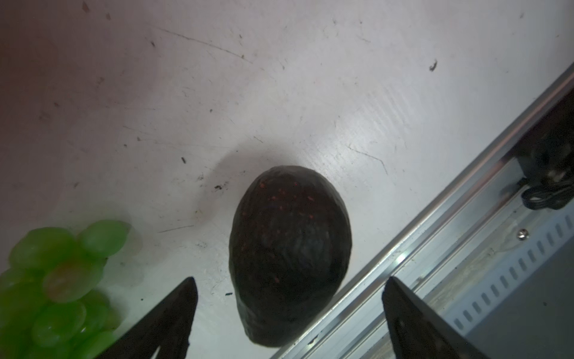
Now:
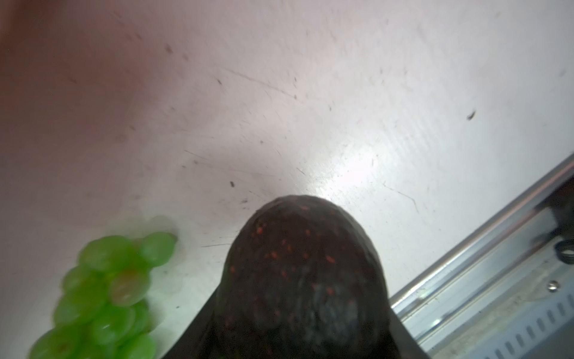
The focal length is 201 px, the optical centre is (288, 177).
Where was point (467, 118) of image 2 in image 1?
[430, 70]
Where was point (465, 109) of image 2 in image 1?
[427, 60]
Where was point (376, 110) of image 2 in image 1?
[334, 66]
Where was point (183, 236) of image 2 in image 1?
[137, 223]
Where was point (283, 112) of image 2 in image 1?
[231, 74]
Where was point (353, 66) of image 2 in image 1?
[303, 18]
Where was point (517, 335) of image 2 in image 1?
[491, 285]
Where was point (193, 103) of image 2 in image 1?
[125, 71]
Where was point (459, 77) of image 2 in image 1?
[418, 25]
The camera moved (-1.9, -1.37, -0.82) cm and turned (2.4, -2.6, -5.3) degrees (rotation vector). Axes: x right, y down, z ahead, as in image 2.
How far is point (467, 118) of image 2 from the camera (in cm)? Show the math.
In image 1: (430, 70)
Lens distortion: small, but non-square pixels can throw off triangulation
Depth ≈ 13.9 cm
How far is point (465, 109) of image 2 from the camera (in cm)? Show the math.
In image 1: (427, 60)
Lens distortion: small, but non-square pixels can throw off triangulation
Depth ≈ 13.8 cm
